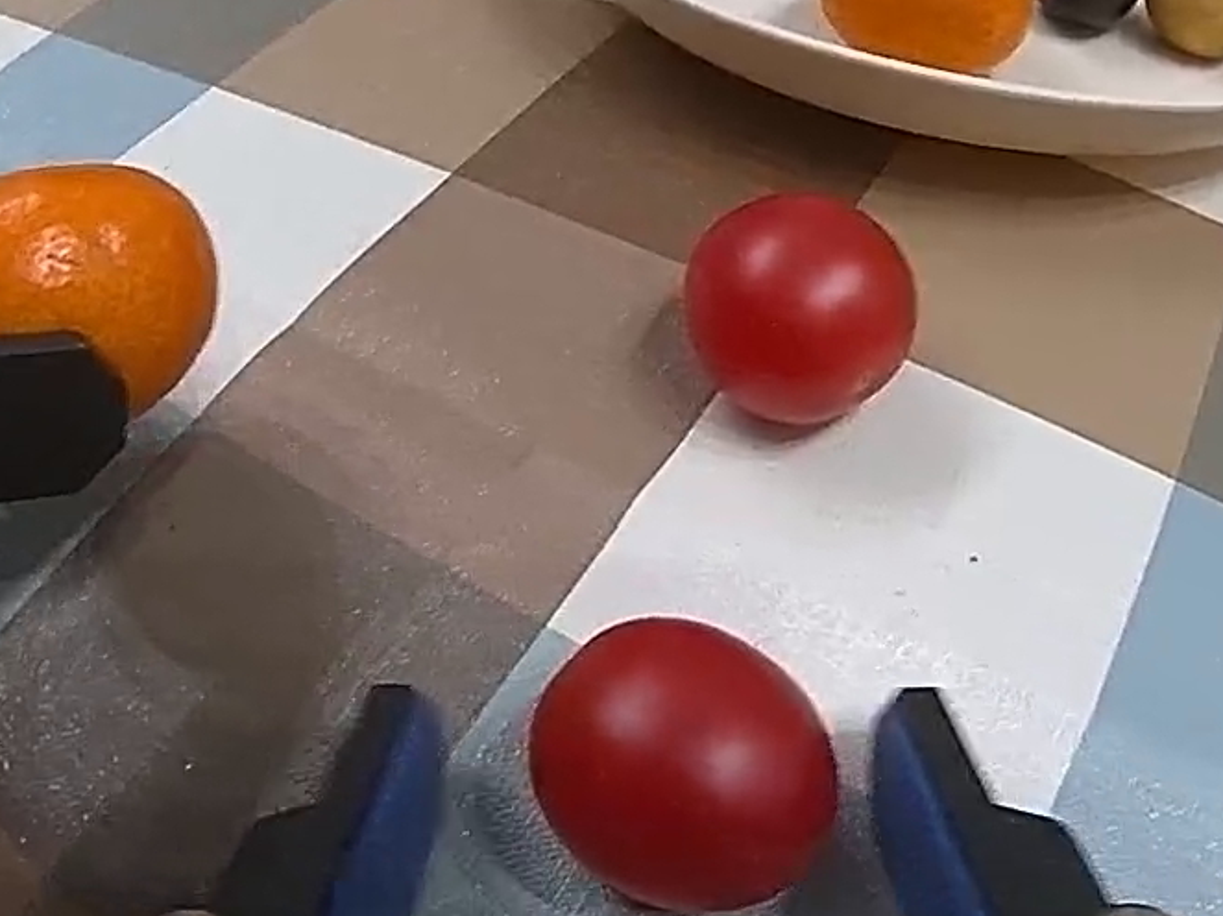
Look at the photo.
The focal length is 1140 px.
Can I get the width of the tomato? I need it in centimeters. 3.2 centimeters
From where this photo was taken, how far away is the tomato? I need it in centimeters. 10.3 centimeters
